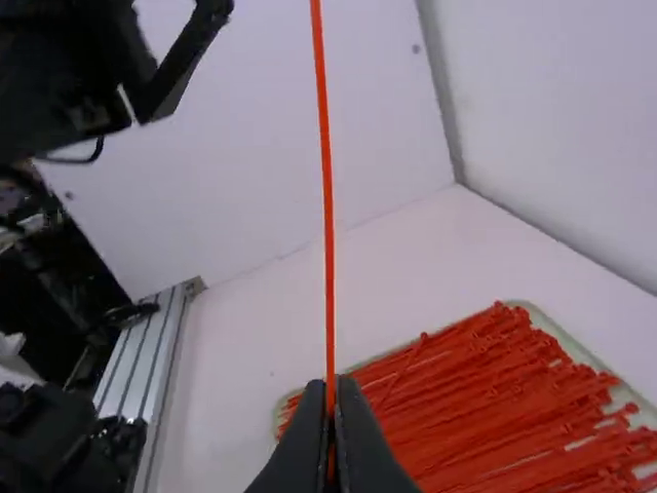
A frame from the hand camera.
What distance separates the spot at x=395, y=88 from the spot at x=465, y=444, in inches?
approx 25.8 in
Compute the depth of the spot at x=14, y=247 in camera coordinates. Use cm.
About 174.5 cm.
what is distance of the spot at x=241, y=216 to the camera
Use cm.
Somewhere near 84.6 cm.
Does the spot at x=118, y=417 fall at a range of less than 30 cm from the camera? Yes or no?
no
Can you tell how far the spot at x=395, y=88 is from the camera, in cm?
Somewhere near 80.2 cm.
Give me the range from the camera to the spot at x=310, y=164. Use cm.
The depth is 83.0 cm.
